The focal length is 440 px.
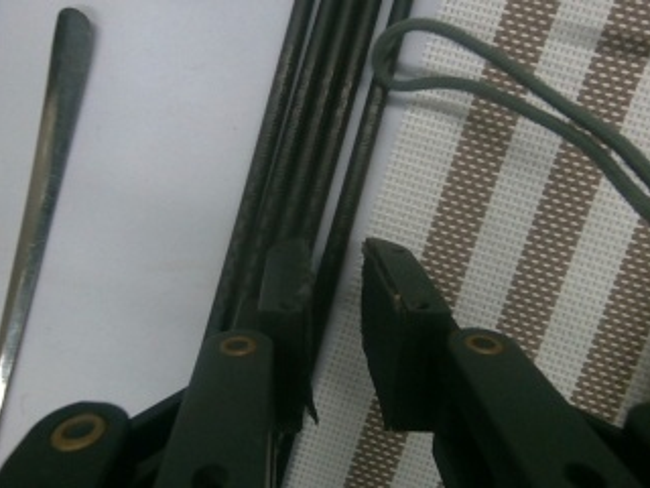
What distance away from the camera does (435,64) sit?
10.8 cm

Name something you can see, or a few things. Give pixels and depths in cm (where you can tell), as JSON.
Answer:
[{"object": "single chopstick", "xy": [344, 226], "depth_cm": 11.0}, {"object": "grey cable", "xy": [559, 133]}]

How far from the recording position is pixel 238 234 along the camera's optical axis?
11.0cm

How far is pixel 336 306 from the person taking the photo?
113 millimetres

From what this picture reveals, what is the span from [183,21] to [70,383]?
103 millimetres

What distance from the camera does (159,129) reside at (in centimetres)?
11.2

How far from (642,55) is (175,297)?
0.127m

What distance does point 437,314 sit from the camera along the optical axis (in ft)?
0.230

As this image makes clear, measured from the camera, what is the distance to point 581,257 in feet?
0.359

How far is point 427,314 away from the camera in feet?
0.229

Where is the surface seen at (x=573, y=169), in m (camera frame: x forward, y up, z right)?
(0.108, 0.018, 0.059)

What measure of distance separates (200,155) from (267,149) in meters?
0.018

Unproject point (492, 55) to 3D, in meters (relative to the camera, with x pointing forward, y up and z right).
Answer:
(0.105, 0.044, 0.039)

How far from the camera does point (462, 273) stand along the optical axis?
11.1cm

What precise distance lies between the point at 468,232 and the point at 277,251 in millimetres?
48
